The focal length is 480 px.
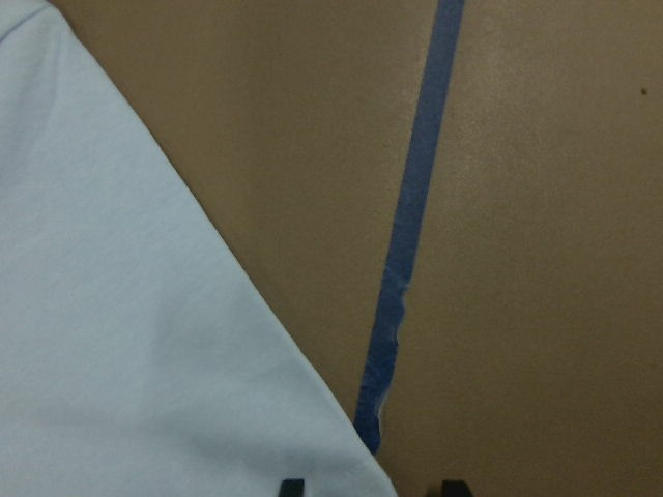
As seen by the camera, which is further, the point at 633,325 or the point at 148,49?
the point at 148,49

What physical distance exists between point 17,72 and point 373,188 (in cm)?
14.6

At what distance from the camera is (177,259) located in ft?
0.569

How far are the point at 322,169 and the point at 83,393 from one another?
0.380ft

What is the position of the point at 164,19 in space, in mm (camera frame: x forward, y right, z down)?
(191, -67, -91)

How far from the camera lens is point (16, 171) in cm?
18.3

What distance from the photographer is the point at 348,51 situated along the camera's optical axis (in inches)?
7.24

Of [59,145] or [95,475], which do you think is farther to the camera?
[59,145]

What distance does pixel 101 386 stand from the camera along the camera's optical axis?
6.57 inches

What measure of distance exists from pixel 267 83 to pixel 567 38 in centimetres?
11.4

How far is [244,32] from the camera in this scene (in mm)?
188

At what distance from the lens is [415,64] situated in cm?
18.2

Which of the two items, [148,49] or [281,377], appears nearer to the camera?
[281,377]

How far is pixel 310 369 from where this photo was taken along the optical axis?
16.4 cm

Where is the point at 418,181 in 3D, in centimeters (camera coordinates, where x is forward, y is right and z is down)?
(17.3, 3.1, -2.4)

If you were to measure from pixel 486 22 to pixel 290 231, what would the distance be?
0.110 meters

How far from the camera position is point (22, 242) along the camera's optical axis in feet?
0.584

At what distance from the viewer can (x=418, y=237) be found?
170 mm

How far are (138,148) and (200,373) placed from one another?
8.7 centimetres

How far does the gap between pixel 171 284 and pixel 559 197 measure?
142 mm

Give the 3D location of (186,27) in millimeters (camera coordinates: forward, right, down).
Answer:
(190, -58, -87)
